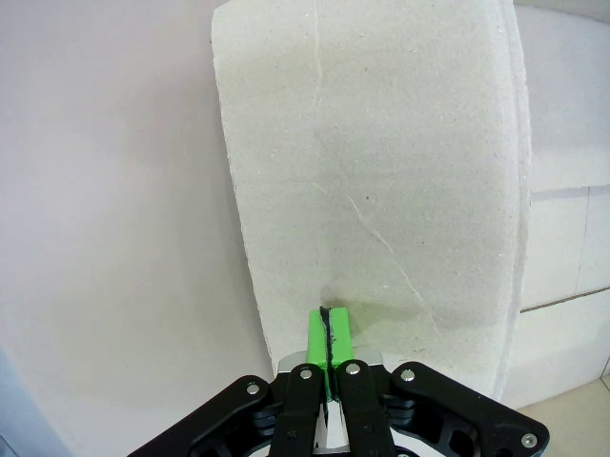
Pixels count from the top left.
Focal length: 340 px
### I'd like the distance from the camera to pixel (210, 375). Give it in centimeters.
26.3 centimeters

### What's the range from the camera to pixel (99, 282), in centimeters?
23.7 centimeters

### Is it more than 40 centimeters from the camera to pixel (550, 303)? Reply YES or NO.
NO

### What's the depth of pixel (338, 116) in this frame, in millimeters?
124 millimeters

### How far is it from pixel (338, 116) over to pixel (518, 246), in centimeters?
8.9 centimeters

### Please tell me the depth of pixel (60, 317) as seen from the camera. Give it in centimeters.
25.4 centimeters

